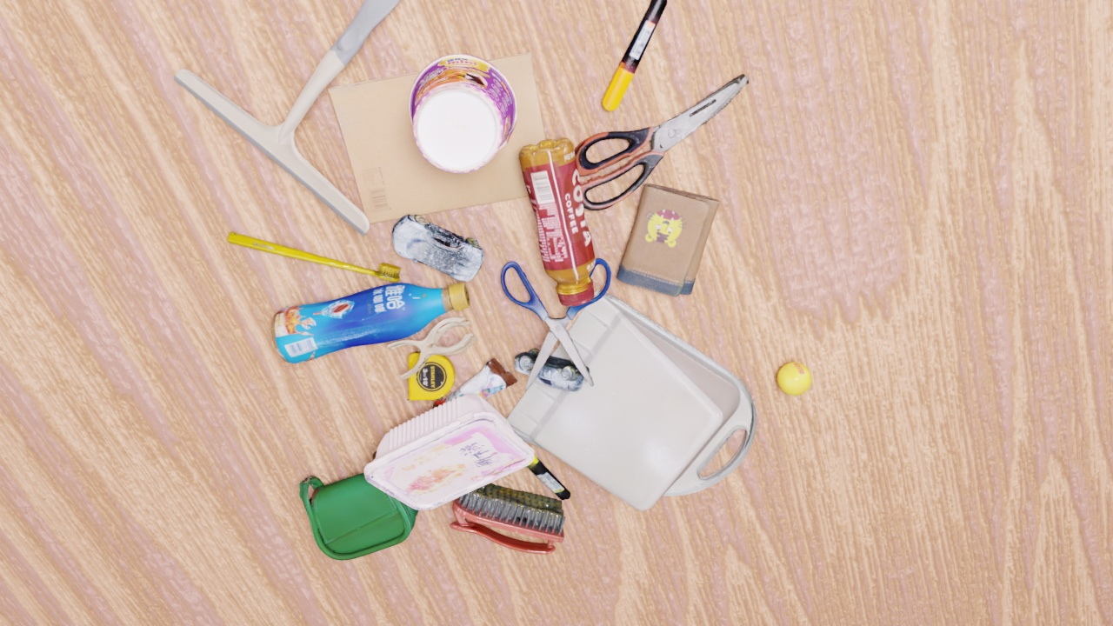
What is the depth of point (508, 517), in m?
0.99
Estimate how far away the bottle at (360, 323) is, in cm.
89.8
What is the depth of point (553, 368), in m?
0.92
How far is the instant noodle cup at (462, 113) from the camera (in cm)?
78.0
